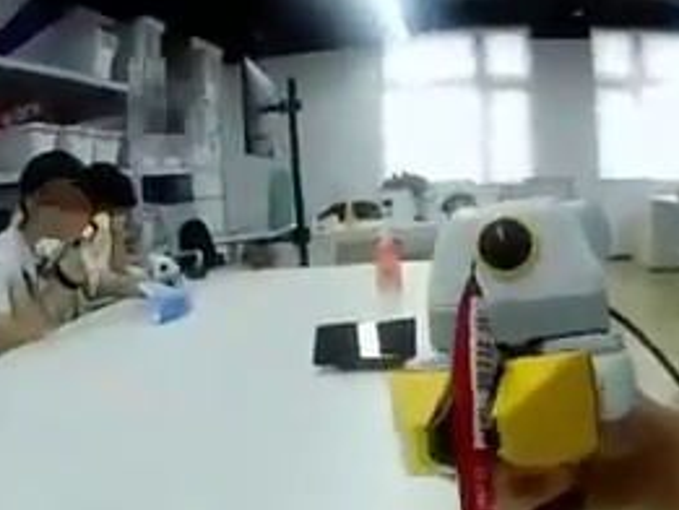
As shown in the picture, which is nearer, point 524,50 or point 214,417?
point 214,417

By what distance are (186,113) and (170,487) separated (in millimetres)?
4120

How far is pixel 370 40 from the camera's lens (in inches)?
192.69

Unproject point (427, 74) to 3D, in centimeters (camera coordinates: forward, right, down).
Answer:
(480.4, 74.5, -165.2)

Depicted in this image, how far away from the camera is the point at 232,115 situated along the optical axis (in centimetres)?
487.1

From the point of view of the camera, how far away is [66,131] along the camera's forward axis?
110.63 inches

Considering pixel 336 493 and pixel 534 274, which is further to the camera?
pixel 336 493

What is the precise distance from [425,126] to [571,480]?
15.854 feet

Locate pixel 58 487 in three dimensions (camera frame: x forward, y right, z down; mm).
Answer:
(542, -348, 254)

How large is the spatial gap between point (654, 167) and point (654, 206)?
1.456 feet

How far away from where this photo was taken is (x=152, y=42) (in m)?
3.57

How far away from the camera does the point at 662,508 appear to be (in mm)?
220

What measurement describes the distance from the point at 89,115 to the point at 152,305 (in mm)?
2607

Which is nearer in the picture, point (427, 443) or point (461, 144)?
point (427, 443)

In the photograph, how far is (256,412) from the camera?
28.54 inches

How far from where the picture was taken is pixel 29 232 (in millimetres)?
1390

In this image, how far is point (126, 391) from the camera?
0.85 m
